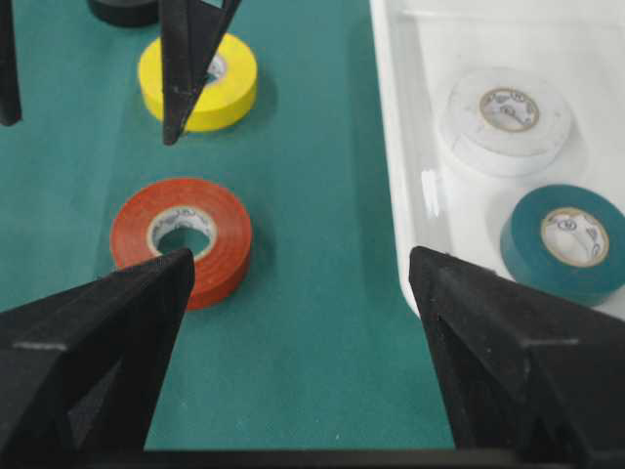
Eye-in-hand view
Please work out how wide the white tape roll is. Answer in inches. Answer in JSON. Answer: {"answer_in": 2.9}
